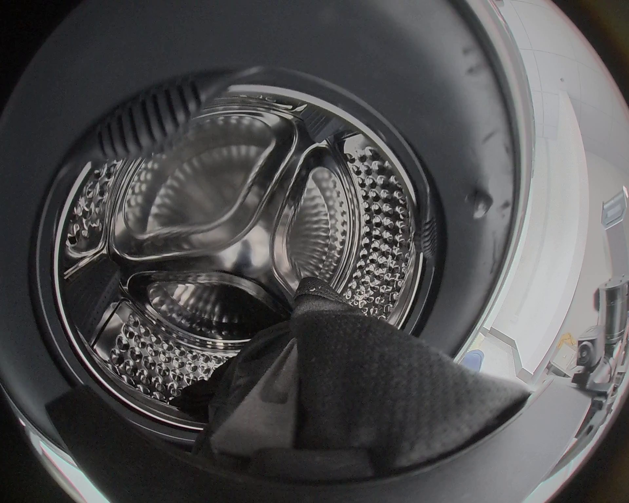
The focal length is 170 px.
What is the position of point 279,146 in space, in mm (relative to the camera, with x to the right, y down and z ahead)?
(-60, -178, 260)

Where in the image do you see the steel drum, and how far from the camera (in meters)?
[217,216], 0.237 meters

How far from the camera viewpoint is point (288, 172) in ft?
0.90

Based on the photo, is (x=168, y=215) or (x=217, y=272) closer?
(x=168, y=215)

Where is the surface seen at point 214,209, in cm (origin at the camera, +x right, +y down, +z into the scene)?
(-15.3, -6.3, 23.3)

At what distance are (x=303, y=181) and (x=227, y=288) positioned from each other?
0.24 m

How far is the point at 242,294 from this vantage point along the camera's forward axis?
0.999ft

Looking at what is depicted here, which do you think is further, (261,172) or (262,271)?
(262,271)

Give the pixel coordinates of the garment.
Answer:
[367,400]

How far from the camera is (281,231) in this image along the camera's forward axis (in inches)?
11.43

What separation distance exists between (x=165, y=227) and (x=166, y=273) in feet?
0.26

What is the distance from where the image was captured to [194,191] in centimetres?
21.5

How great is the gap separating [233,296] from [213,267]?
76 millimetres

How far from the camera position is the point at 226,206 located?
23.9 centimetres

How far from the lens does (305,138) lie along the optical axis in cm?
27.6

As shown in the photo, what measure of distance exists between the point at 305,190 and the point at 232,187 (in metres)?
0.13

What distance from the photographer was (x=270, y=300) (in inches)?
13.19

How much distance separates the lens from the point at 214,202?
23.1cm

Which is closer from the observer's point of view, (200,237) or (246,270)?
(200,237)
